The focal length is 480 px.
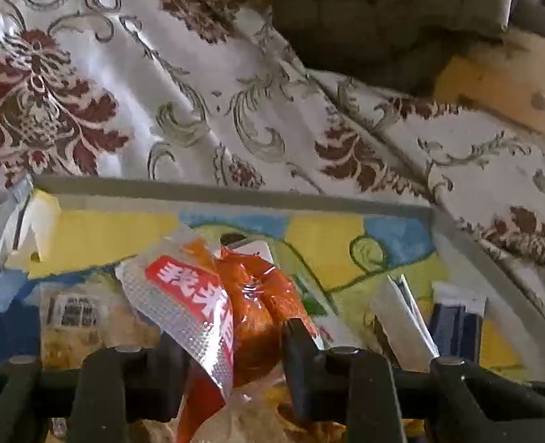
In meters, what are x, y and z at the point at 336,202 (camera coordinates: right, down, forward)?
(0.054, -0.016, 0.411)

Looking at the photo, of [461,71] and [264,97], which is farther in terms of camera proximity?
[461,71]

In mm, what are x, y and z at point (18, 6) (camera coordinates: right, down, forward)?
(-256, -220, 410)

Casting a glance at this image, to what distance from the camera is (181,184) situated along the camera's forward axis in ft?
1.211

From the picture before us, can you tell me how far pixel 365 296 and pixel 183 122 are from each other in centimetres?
23.8

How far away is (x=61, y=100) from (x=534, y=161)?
49.3cm

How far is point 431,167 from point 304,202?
183 mm

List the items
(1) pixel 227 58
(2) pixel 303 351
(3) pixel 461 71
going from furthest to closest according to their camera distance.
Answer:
(3) pixel 461 71 → (1) pixel 227 58 → (2) pixel 303 351

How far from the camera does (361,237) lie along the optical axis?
15.85 inches

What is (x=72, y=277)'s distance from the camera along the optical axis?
28.6 cm

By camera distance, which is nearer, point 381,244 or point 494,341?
point 494,341

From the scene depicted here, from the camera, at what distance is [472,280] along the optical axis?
1.225 feet

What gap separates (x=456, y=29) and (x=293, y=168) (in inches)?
12.26

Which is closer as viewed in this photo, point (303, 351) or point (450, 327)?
point (303, 351)

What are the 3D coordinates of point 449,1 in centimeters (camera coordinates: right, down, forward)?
(24.3, -29.3, 57.5)

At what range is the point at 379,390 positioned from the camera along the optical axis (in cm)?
8.4

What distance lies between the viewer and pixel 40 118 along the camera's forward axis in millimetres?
365

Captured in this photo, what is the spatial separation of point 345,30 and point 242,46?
0.205m

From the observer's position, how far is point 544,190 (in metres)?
0.469

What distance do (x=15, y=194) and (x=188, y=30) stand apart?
0.312 meters

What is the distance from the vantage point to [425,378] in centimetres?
9.5

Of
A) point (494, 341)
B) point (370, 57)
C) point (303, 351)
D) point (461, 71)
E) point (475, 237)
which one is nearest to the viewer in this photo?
point (303, 351)

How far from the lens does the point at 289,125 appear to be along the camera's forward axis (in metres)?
0.551
